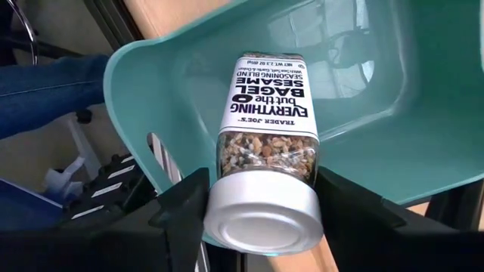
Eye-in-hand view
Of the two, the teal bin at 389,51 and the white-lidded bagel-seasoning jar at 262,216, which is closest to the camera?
The white-lidded bagel-seasoning jar.
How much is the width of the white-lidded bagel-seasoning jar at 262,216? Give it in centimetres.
4.0 centimetres.
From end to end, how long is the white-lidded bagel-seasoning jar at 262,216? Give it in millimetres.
101 millimetres.
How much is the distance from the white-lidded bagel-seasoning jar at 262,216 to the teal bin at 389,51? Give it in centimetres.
17.1 centimetres.
